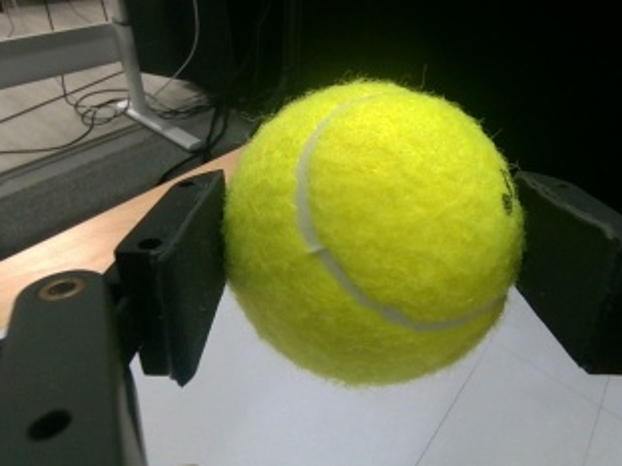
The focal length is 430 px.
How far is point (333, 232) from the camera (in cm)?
6.7
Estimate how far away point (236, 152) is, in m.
0.59
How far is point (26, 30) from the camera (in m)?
2.50
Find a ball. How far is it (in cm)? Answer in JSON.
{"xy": [371, 230], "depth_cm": 6.6}
